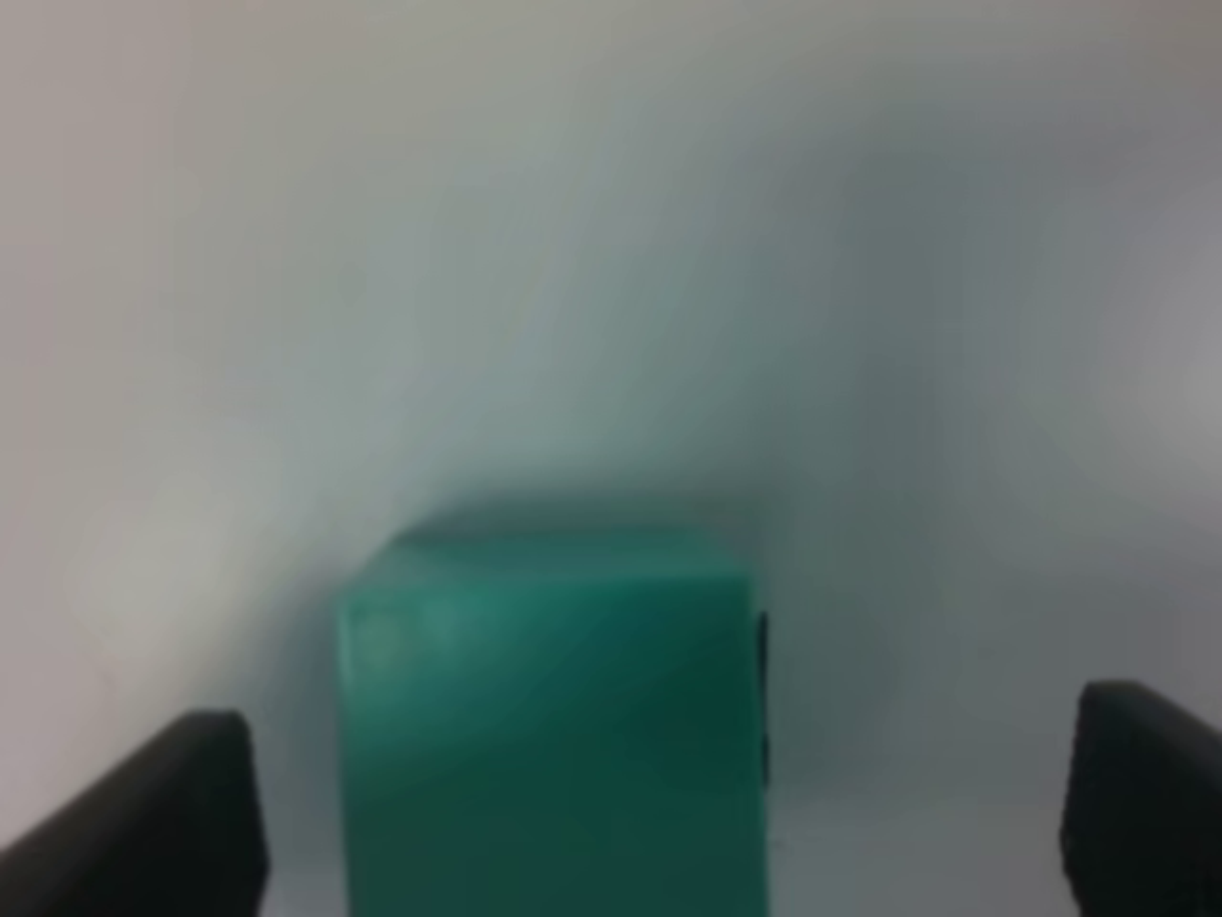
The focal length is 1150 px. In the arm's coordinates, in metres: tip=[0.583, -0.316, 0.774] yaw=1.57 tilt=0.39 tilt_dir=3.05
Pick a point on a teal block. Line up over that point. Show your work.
Teal block: pixel (552, 734)
Where the gripper would land: (651, 761)
Gap right in the image ≈ -0.011 m
Gap up in the image ≈ 0.006 m
Image right, in the arm's axes = (cos(yaw), sin(yaw)) = (cos(1.57), sin(1.57)) = (0.001, 1.000)
Image up, in the arm's axes = (-sin(yaw), cos(yaw)) = (-1.000, 0.001)
Move = gap right × image right + gap up × image up = -0.011 × (0.001, 1.000) + 0.006 × (-1.000, 0.001) = (-0.006, -0.011) m
Target = tip + move = (0.583, -0.316) + (-0.006, -0.011) = (0.577, -0.327) m
Distance to move = √((-0.006)² + (-0.011)²) = 0.013 m
Lined up to begin with (within 0.02 m)? 0.013 < 0.02, so yes
